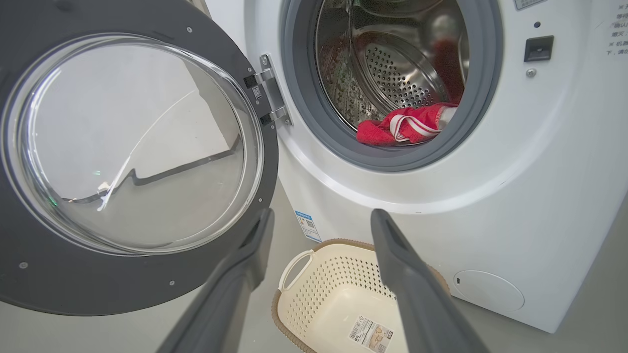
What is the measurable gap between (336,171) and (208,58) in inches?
11.50

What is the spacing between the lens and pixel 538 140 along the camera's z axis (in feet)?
0.81

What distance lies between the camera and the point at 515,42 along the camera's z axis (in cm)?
22.2

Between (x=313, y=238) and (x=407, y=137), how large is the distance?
0.41 meters

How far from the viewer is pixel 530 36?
0.21m

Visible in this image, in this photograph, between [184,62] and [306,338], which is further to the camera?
[306,338]

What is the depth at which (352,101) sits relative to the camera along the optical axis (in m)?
0.61

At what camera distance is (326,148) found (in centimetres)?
46.9

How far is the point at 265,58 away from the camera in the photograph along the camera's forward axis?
0.43 meters

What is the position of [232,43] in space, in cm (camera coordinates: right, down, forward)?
(-13.4, -21.9, 39.6)

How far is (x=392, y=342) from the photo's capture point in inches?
17.24

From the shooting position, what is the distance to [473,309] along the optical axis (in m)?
0.44

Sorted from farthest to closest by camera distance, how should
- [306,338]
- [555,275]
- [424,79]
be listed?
[424,79] > [306,338] > [555,275]

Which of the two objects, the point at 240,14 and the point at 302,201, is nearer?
the point at 240,14

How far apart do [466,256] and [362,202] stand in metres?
0.19

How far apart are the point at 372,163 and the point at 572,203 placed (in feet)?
0.82

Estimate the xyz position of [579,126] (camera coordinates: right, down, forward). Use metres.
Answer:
(0.240, -0.045, 0.211)

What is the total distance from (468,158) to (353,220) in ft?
0.87

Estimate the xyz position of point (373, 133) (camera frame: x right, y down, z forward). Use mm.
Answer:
(107, -78, 442)

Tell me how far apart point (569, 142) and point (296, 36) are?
0.37 m

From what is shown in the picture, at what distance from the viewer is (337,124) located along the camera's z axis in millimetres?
474

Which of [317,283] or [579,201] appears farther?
[317,283]

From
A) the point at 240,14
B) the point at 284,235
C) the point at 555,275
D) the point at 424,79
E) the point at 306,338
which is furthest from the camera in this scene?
the point at 284,235
